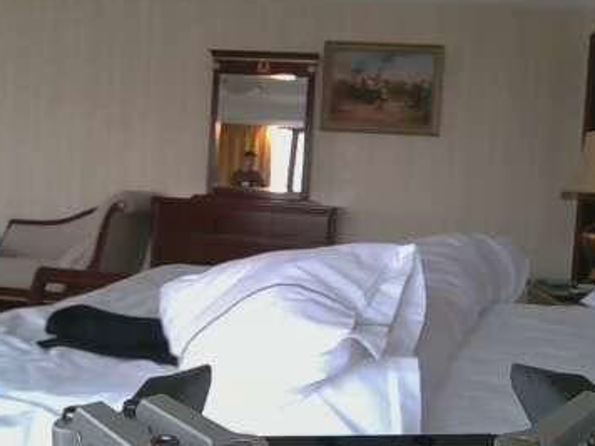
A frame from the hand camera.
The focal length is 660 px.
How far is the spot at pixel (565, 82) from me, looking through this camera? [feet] 13.5 feet
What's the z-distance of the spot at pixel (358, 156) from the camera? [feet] 14.1 feet
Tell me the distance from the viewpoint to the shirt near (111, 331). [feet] 4.0 feet
